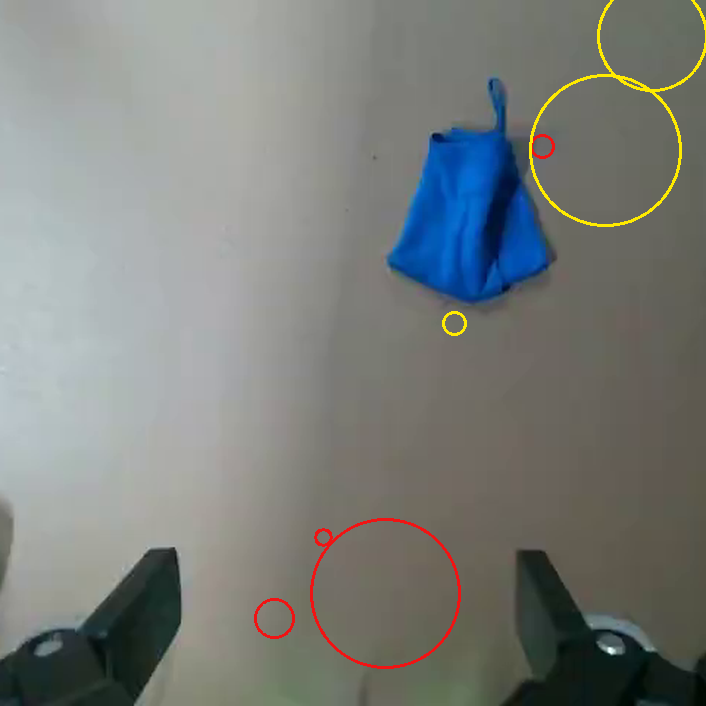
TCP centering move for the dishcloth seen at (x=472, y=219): right by 9.2 centimetres / up by 13.8 centimetres
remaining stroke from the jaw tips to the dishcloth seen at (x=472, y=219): 40.2 centimetres
